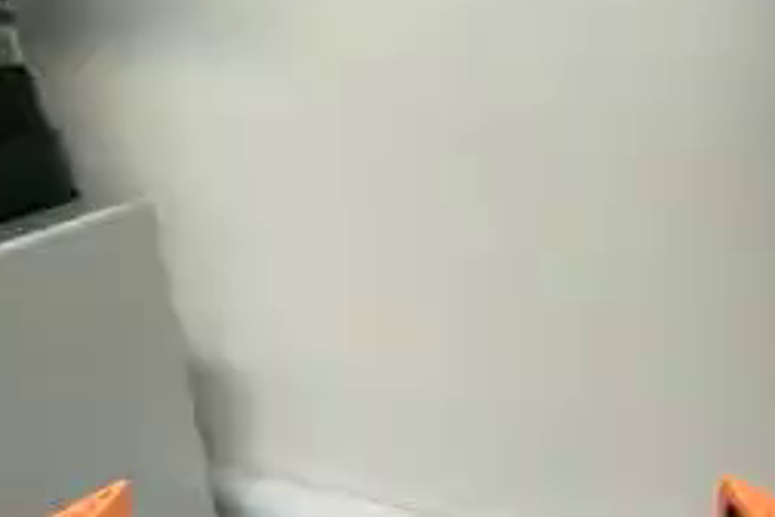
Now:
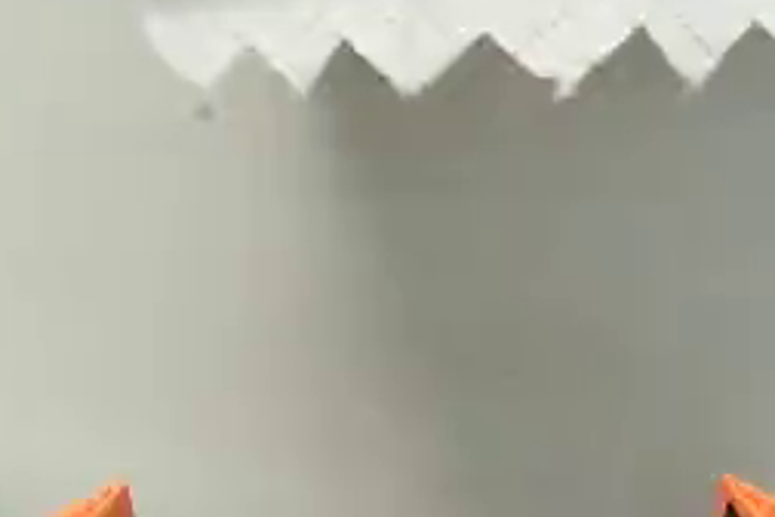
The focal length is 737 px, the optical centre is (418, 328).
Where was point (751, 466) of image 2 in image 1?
out of view
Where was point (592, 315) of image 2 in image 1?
out of view
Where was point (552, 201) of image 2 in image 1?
out of view
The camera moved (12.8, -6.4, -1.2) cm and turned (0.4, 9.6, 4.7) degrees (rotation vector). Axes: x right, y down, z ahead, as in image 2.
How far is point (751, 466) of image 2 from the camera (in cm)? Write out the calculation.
Match in image 1: out of view, so can't triangulate
Depth ≈ 34.9 cm
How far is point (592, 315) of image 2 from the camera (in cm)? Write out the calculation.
Match in image 1: out of view, so can't triangulate
Depth ≈ 33.9 cm
